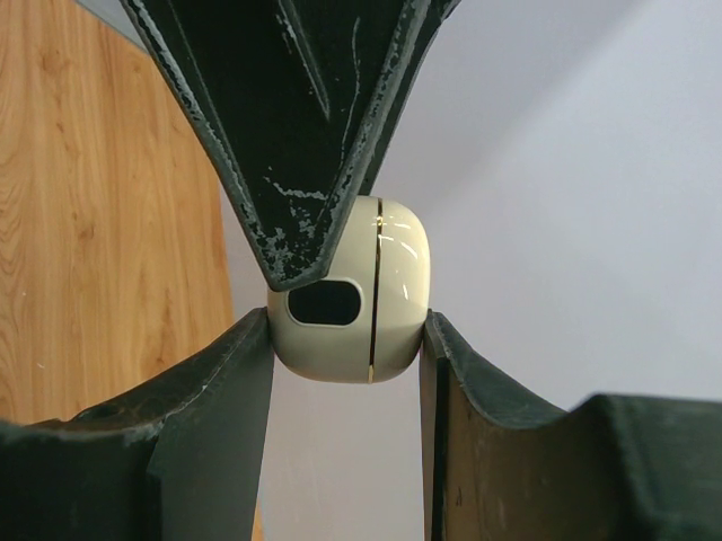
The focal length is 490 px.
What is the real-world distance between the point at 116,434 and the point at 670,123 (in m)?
0.638

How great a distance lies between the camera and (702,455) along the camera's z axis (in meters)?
0.032

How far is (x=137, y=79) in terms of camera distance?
0.629 m

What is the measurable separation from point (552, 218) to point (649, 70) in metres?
0.202

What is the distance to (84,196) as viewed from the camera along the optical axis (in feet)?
1.652

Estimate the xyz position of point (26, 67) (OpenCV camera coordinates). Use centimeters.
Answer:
(-33.5, -20.4, 47.7)

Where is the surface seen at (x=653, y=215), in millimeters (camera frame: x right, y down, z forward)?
(323, -60, 531)

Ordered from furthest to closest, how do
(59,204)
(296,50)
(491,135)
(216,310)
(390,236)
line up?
(216,310) > (491,135) > (59,204) > (390,236) > (296,50)

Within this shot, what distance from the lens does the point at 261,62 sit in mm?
91

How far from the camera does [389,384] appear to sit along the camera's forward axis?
60.8cm

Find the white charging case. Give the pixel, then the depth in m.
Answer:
[381, 304], 0.126 m

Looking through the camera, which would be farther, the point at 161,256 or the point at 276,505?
the point at 276,505

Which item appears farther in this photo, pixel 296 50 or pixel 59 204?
pixel 59 204

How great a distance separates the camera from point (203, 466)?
0.081m

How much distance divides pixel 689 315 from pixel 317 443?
0.457 meters

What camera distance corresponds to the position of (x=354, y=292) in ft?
0.410

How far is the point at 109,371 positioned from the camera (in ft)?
1.570

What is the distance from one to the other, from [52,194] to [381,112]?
0.483 m
